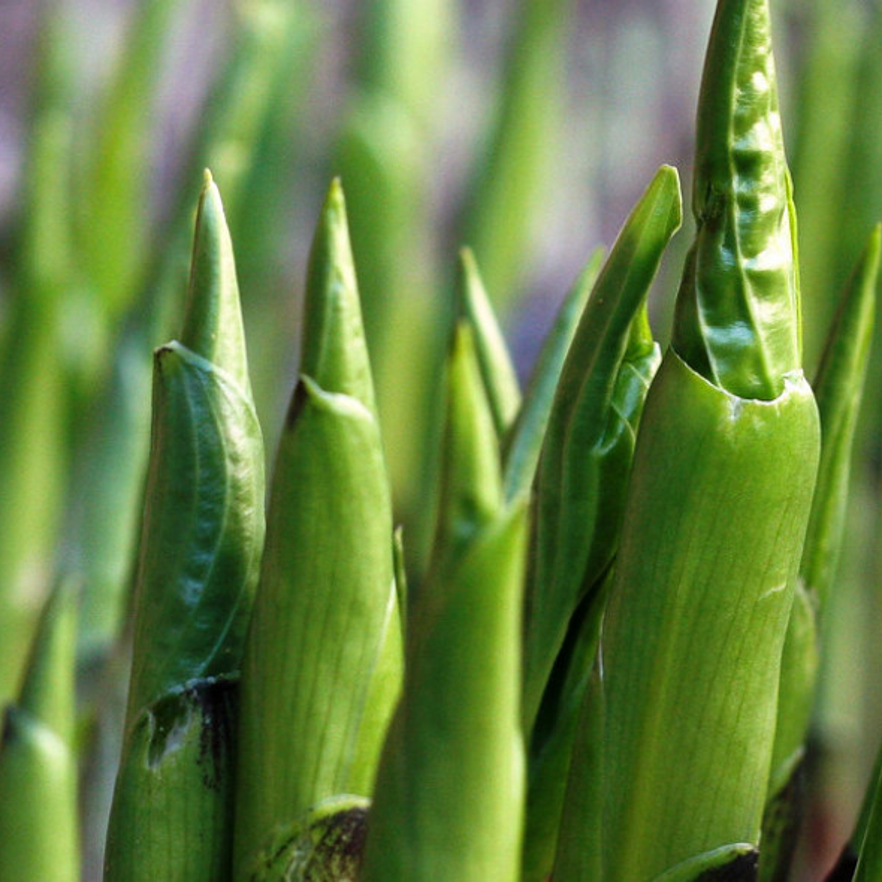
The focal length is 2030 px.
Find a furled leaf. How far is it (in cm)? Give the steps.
Position in the image: (190, 586)
Opposite edges: (168, 878), (210, 181)
Apparent size = √((210 - 168)² + (878 - 181)²) = 698 px
True size ≈ 9.4 cm
Depth = focal length × true size / apparent size = 2030 × 9.4 / 698 = 27.3 cm
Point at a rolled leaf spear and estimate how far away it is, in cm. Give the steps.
Position in the image: (461, 668)
Opposite edges: (441, 876), (470, 325)
Apparent size = √((470 - 441)² + (876 - 325)²) = 552 px
True size ≈ 6.3 cm
Depth = focal length × true size / apparent size = 2030 × 6.3 / 552 = 23.2 cm
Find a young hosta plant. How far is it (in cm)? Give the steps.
Position in the image: (589, 500)
Opposite edges: (526, 876), (658, 174)
Apparent size = √((658 - 526)² + (876 - 174)²) = 714 px
True size ≈ 9.6 cm
Depth = focal length × true size / apparent size = 2030 × 9.6 / 714 = 27.3 cm
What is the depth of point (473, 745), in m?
0.232
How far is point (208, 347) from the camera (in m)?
0.267
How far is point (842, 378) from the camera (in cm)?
28.8
